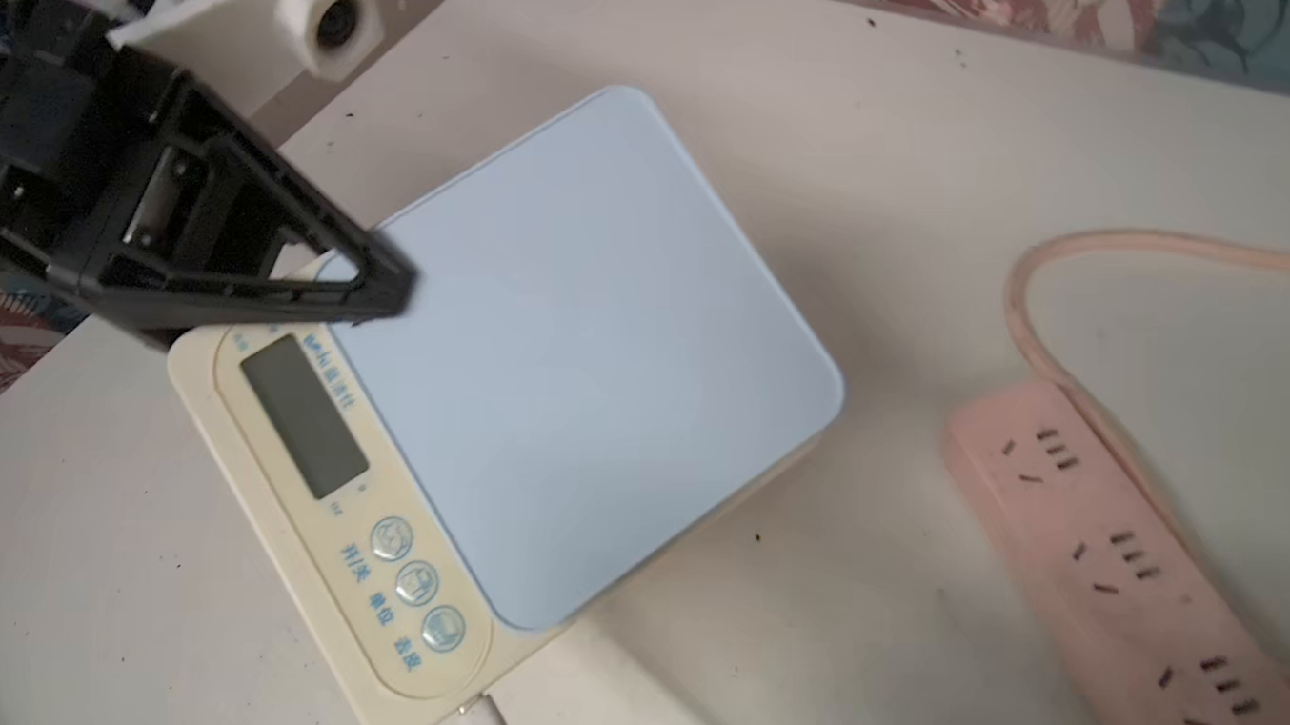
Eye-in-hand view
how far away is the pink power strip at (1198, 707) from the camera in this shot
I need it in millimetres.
197 millimetres

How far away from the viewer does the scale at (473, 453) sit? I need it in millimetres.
190 millimetres

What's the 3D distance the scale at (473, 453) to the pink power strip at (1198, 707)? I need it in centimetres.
23.3 centimetres

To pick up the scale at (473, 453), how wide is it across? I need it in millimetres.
168 millimetres

